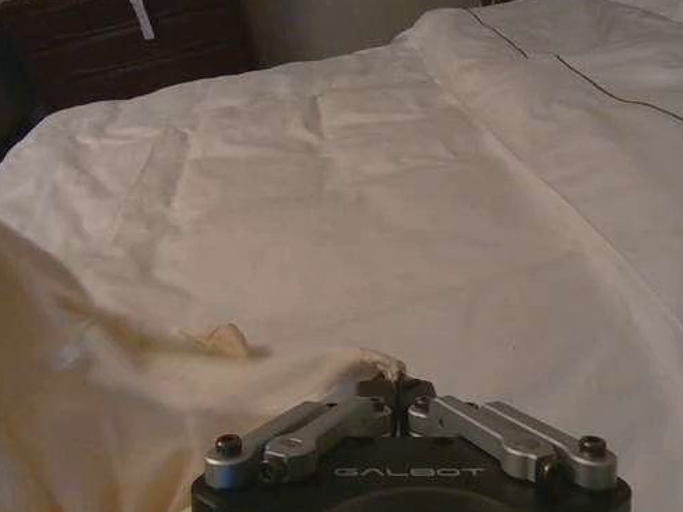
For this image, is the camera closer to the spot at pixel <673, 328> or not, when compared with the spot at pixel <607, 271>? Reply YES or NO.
YES

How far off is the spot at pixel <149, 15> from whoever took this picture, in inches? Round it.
About 111 inches

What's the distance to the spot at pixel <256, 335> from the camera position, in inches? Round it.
About 24 inches

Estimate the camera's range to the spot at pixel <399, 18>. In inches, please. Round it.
About 136 inches

